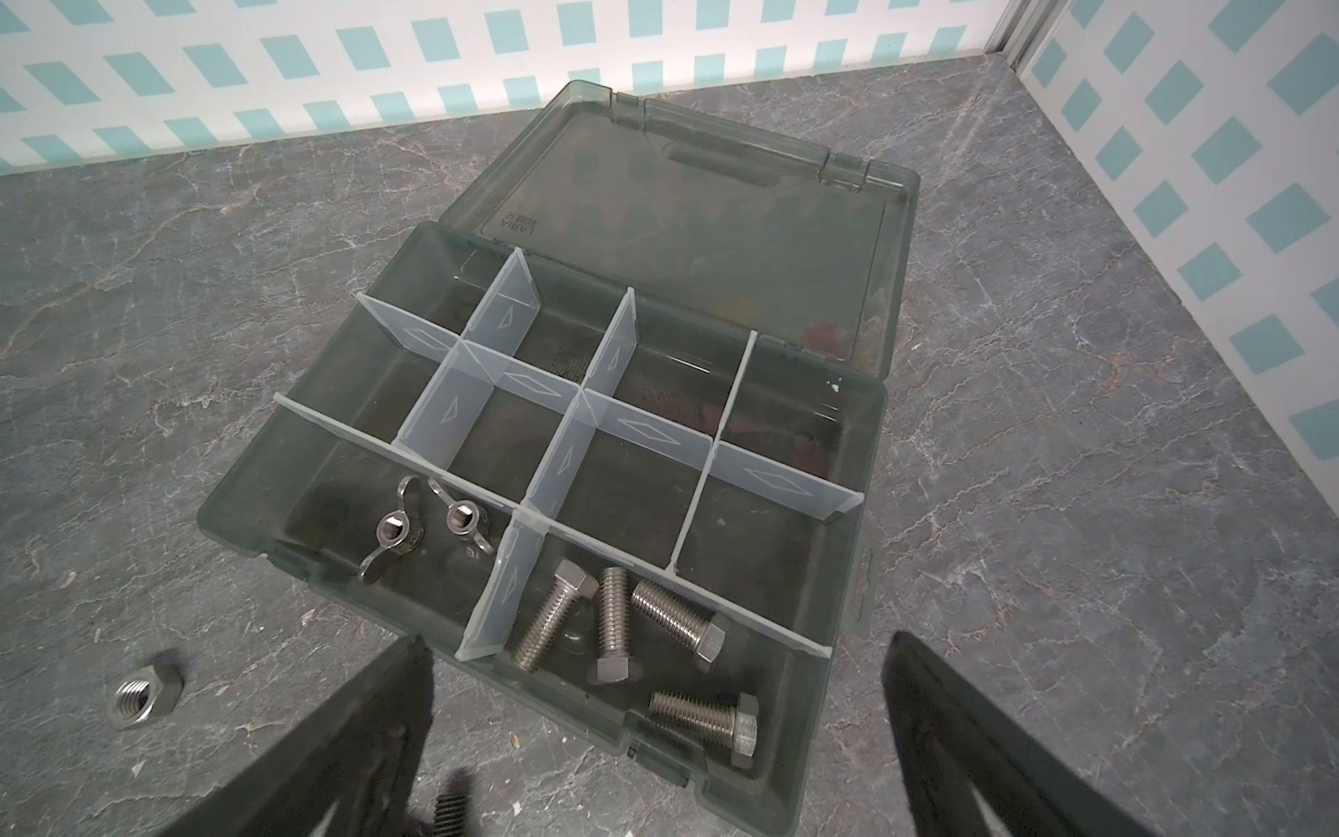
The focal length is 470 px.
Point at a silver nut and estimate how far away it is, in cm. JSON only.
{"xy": [146, 695], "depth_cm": 23.2}
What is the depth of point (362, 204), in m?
0.374
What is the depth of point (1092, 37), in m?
0.408
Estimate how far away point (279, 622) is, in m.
0.251
